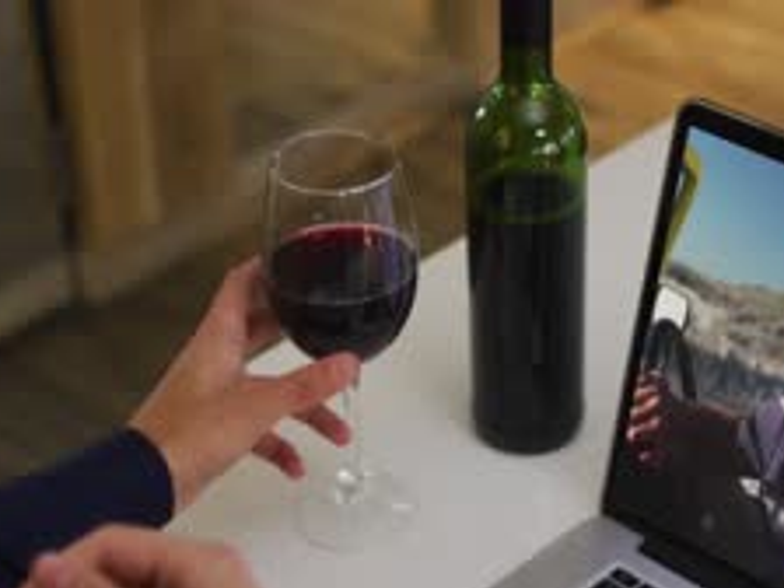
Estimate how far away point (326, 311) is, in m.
1.110
